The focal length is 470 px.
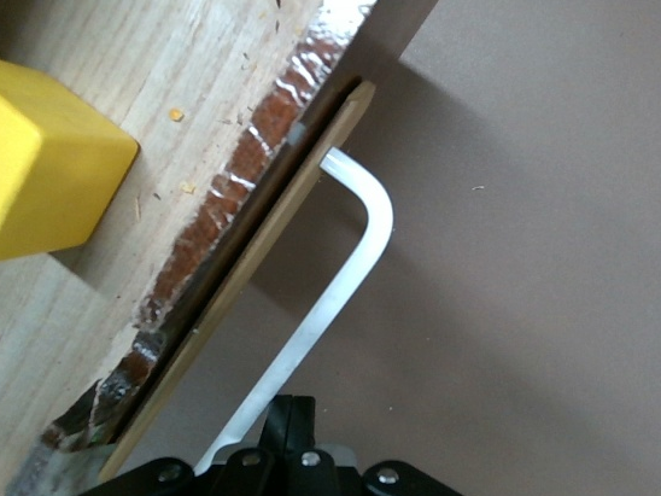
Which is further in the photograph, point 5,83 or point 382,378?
point 382,378

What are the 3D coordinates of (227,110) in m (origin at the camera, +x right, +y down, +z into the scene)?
(-0.034, -0.045, 0.154)

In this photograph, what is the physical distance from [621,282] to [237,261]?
239 millimetres

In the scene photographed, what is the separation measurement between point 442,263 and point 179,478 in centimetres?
21.1

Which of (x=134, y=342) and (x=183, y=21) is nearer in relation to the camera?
(x=134, y=342)

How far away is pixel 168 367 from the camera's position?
0.130 m

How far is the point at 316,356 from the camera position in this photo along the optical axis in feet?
1.015

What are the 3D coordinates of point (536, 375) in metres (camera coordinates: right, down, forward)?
(0.124, 0.077, 0.285)

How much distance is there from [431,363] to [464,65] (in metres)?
0.180

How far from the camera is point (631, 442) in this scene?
28.0 cm

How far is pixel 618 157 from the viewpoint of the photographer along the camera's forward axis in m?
0.261

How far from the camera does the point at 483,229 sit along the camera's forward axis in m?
0.279

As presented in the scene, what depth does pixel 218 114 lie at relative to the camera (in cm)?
15.4

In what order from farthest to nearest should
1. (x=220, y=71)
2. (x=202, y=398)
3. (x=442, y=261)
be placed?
(x=202, y=398) → (x=442, y=261) → (x=220, y=71)

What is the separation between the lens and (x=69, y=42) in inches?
6.32

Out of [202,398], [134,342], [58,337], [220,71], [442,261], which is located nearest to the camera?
[134,342]

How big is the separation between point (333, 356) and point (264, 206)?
206 millimetres

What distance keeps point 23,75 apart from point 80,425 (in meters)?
0.111

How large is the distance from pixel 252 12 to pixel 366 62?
0.053m

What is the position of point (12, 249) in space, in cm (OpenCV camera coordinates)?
(-9.5, 0.0, 13.6)

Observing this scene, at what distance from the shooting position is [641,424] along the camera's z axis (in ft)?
0.911

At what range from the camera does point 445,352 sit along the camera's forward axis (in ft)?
0.963
